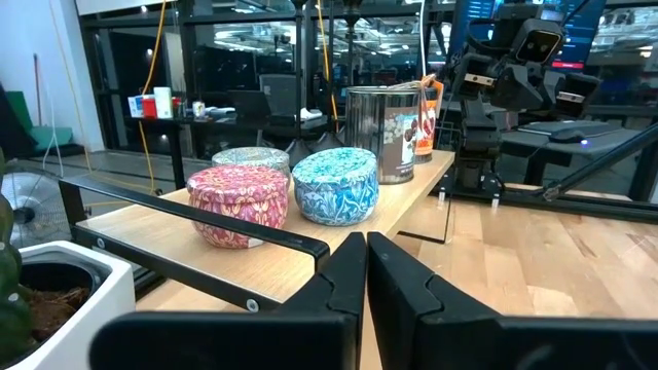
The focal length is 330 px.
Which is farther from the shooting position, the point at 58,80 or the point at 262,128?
the point at 58,80

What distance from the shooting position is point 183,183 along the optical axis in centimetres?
292.8

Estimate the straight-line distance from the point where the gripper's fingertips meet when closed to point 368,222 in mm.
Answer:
136

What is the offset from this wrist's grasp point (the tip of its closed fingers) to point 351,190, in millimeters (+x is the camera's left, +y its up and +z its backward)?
(-3, 18, -113)

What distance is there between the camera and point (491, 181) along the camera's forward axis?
71.7cm

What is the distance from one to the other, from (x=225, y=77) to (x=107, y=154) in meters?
1.770

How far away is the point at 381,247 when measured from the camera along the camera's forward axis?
9.2cm

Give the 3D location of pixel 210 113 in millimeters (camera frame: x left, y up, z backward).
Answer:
(900, 555, -2452)

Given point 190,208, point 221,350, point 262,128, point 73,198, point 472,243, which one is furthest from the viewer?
point 262,128

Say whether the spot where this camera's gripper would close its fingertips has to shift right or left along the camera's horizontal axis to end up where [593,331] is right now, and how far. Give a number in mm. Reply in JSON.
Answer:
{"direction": "right", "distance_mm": 17}

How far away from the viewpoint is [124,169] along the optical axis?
372.8 centimetres

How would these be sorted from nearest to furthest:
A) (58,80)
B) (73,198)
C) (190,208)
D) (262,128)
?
(190,208), (73,198), (262,128), (58,80)

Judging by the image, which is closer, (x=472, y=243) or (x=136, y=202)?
(x=136, y=202)

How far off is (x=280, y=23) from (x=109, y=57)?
205.8cm

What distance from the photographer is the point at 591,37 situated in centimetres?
126.9

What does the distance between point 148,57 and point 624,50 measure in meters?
4.745

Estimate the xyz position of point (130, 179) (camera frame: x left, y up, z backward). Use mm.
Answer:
(2072, 95, -3389)

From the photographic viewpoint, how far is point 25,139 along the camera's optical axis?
145.09 inches

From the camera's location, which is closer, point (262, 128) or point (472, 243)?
point (472, 243)

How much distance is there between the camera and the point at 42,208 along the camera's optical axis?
6.079 ft

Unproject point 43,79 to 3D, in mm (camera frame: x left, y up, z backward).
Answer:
(3171, 1199, -3620)

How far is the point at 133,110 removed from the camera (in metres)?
2.361

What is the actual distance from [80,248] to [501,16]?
600 mm

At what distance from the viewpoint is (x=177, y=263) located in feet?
0.626

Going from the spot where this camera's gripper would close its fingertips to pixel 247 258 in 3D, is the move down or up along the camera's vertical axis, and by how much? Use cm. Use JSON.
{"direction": "down", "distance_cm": 2.2}

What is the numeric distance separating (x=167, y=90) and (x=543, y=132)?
7.432 feet

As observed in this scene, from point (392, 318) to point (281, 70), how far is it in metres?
3.818
